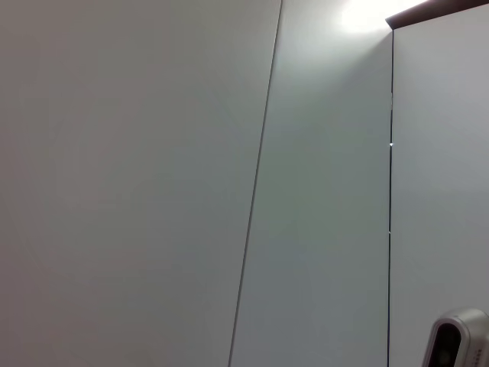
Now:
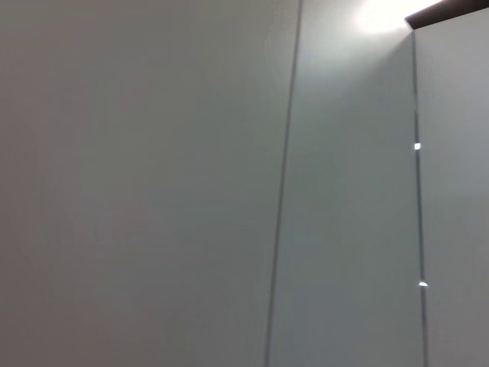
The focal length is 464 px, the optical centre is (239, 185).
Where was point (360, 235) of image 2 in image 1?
[333, 227]
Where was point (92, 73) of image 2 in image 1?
[74, 64]
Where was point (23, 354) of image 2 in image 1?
out of view
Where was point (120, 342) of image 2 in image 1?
[97, 322]
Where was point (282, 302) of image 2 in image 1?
[255, 289]
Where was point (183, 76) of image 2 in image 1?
[164, 69]
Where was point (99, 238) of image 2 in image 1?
[79, 224]
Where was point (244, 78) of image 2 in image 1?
[224, 73]
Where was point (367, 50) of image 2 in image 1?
[347, 48]
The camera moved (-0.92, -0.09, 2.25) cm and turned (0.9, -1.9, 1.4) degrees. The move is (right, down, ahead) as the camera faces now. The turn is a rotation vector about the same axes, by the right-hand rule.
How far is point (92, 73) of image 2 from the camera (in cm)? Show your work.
In image 1: (74, 64)
Lens distortion: small
Corrected for the turn = (74, 64) rotated by (-0.9, 1.9, -1.4) degrees = (89, 77)
Disparity in y = 77 - 73 = 4 px, too small to triangulate
Depth ≈ 40.2 cm
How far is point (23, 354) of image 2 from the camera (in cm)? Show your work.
In image 1: out of view, so can't triangulate
Depth ≈ 33.5 cm
